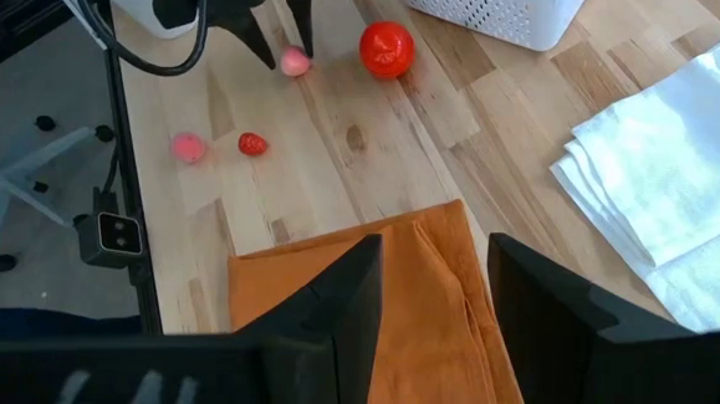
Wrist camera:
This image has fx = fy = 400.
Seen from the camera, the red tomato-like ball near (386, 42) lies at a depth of 0.383 meters.
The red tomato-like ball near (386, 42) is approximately 0.052 meters in width.
